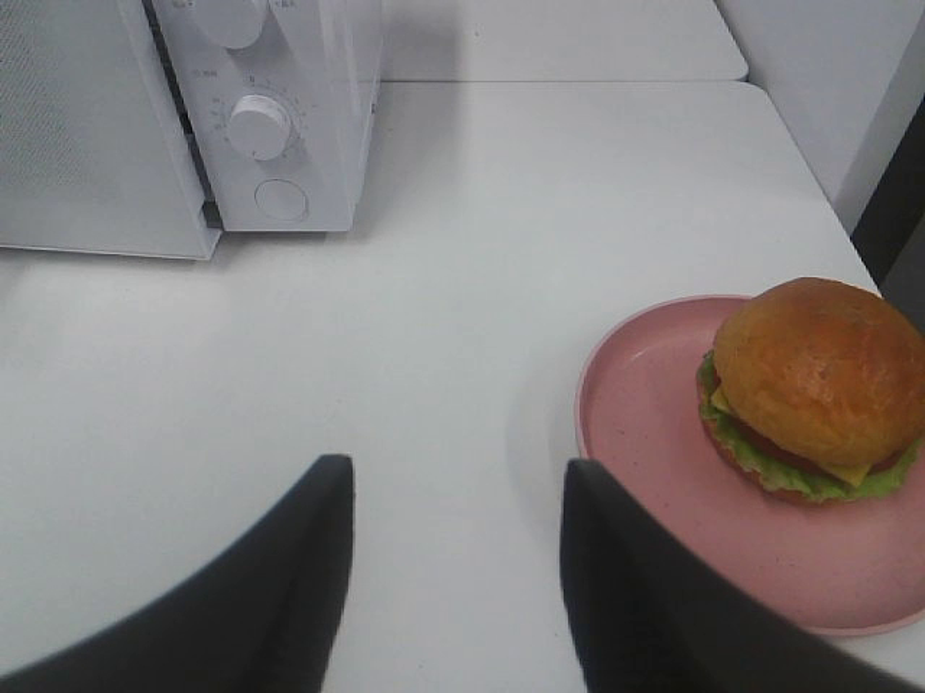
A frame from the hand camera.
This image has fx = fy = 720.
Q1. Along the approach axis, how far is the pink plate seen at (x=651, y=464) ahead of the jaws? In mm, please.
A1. About 239 mm.

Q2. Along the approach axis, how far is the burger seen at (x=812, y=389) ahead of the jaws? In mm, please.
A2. About 198 mm.

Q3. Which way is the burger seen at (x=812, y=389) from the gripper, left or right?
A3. Right.

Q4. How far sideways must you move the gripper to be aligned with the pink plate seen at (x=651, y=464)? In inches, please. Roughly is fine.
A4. Right by 4 in.

